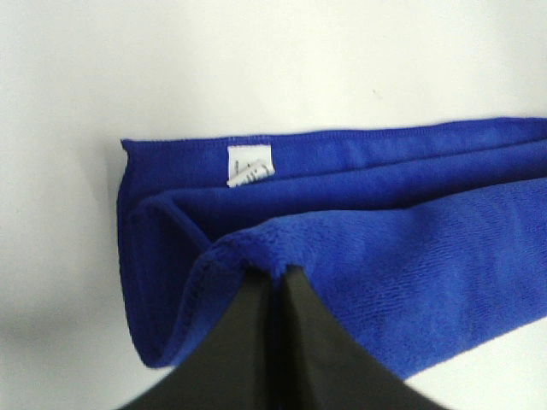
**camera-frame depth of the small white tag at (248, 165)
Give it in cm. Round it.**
Looks like 23 cm.

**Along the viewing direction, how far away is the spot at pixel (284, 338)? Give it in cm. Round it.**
10 cm from the camera.

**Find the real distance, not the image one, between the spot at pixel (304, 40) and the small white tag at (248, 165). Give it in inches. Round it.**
About 4 in apart.

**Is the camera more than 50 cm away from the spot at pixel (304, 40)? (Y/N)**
N

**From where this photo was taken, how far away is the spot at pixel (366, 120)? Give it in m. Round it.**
Somewhere near 0.27 m.

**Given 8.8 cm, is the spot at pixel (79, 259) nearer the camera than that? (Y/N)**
N

